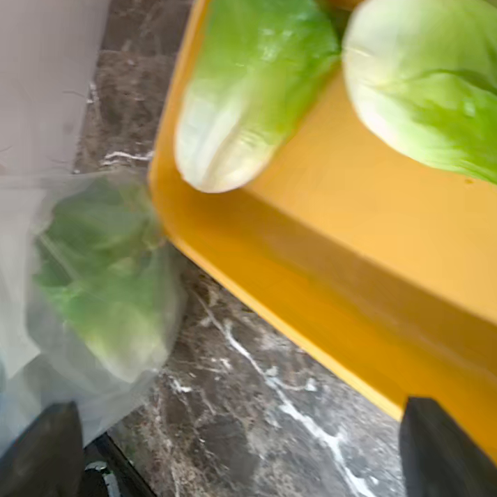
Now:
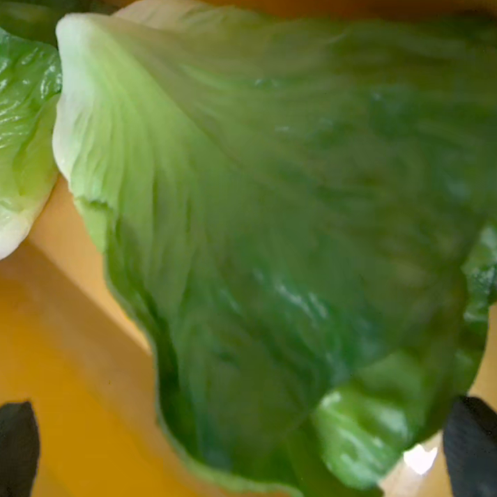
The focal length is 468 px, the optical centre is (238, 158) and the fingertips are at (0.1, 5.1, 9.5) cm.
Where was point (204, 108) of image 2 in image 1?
out of view
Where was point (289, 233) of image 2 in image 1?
out of view
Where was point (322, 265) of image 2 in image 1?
out of view
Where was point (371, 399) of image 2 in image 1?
out of view
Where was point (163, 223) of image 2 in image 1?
out of view
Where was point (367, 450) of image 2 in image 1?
out of view
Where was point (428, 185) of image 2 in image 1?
out of view
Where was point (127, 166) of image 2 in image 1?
[461, 46]
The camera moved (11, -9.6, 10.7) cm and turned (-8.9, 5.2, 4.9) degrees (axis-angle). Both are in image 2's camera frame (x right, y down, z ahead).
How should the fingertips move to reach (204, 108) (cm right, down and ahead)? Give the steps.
Match in image 1: out of view, so can't triangulate
Depth ≈ 10.6 cm
Right of the camera = (x - centre x) · depth / focal length = (204 - 238) · 10.6 / 468 = -0.8 cm
Down from the camera = (y - centre y) · depth / focal length = (108 - 158) · 10.6 / 468 = -1.1 cm
From the fingertips = (right, down, depth) - fingertips = (-0.8, -1.1, 10.6) - (0.1, 5.1, 9.5) = (-0.9, -6.2, 1.1) cm
Would closing now pinch that exact spot? no
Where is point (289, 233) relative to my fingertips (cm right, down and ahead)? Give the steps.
Match in image 1: out of view, so can't triangulate
Depth ≈ 8.7 cm
Right of the camera = (x - centre x) · depth / focal length = (289 - 238) · 8.7 / 468 = 0.9 cm
Down from the camera = (y - centre y) · depth / focal length = (233 - 158) · 8.7 / 468 = 1.4 cm
From the fingertips = (right, down, depth) - fingertips = (0.9, 1.4, 8.7) - (0.1, 5.1, 9.5) = (0.8, -3.7, -0.8) cm
Would closing now pinch that exact spot? no
